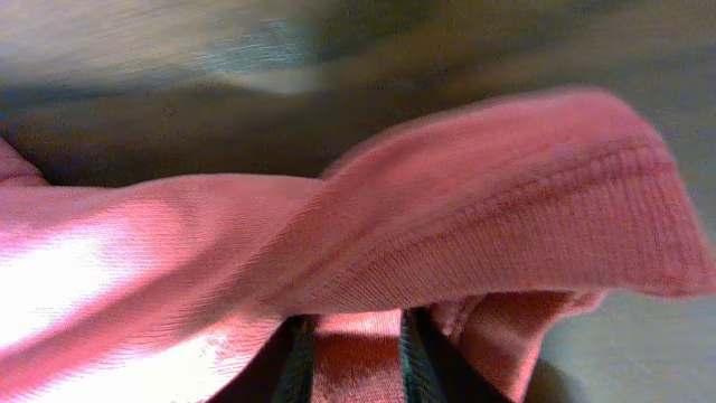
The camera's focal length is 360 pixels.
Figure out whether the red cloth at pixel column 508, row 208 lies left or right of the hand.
Right.
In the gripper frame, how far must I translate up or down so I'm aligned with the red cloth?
3.9 cm up.
